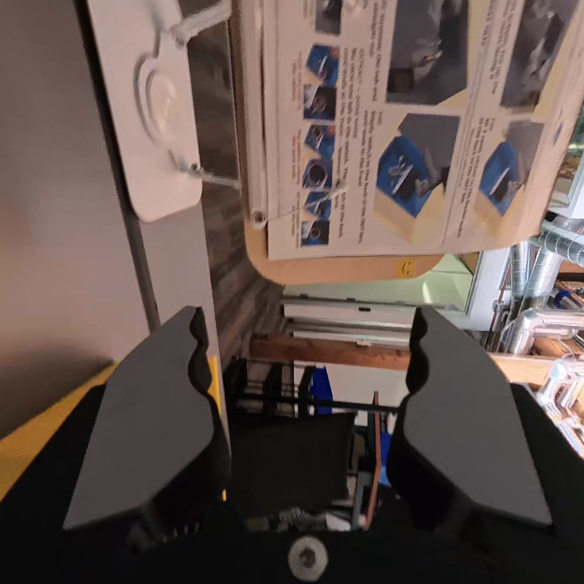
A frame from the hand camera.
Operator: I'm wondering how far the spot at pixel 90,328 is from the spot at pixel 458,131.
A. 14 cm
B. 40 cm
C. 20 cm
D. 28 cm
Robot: B
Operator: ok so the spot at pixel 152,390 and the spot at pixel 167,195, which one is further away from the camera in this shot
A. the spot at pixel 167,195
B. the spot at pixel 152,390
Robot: A
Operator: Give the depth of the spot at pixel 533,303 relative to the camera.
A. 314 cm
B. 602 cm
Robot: A
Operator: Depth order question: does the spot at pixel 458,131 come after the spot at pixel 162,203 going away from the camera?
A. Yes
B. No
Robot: B
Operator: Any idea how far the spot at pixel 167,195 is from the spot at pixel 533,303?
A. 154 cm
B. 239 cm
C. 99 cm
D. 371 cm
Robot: D
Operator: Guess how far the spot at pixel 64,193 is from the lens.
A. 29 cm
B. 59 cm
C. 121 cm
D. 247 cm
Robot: A
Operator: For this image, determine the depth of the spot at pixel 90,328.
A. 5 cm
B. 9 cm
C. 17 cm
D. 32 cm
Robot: D
